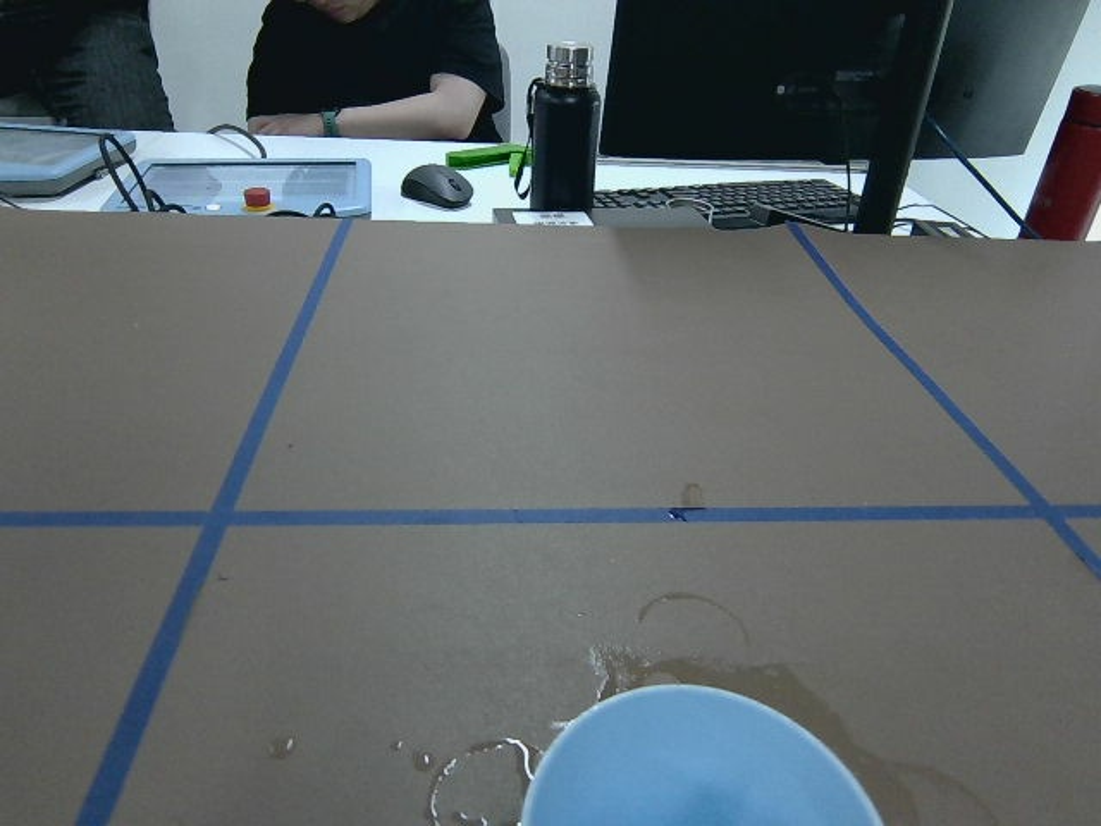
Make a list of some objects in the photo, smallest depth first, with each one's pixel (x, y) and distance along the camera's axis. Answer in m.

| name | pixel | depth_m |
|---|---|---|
| light blue bowl | [664, 754] | 0.196 |
| black computer monitor | [830, 81] | 0.790 |
| black thermos bottle | [566, 105] | 0.800 |
| red bottle | [1065, 202] | 0.808 |
| red emergency stop button | [255, 198] | 0.886 |
| black keyboard | [728, 205] | 1.032 |
| black computer mouse | [437, 184] | 1.034 |
| bright green object | [501, 154] | 1.213 |

